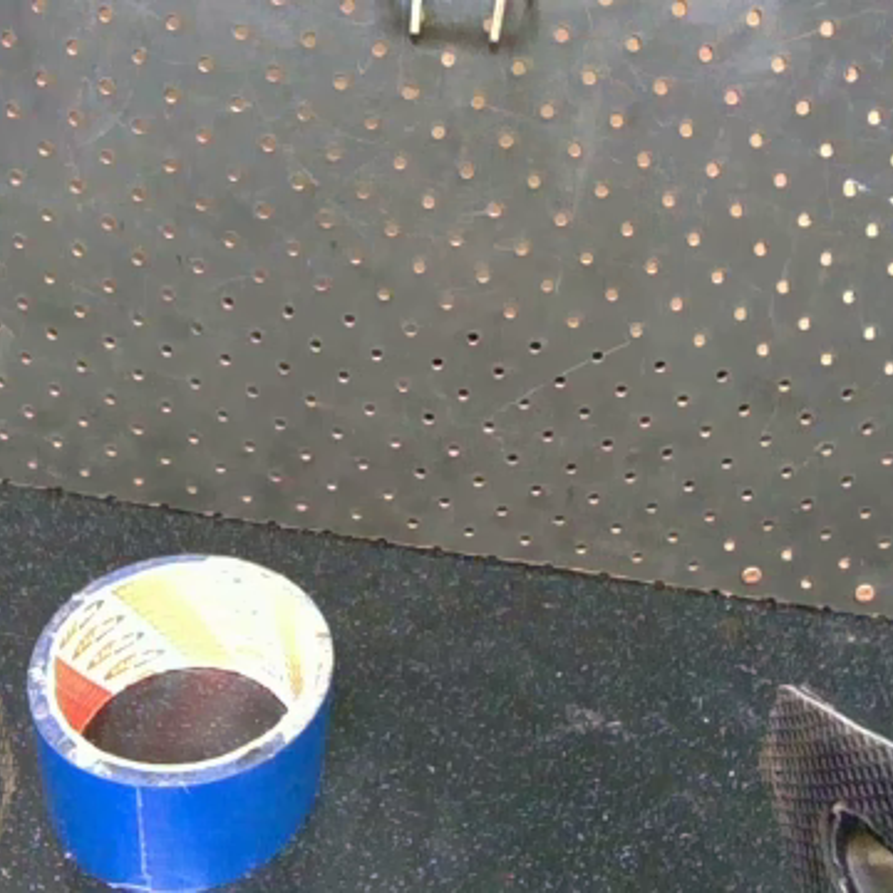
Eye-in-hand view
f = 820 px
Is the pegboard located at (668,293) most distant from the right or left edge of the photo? left
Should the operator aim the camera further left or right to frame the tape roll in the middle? left
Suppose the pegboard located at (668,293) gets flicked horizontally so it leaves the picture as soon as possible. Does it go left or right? right
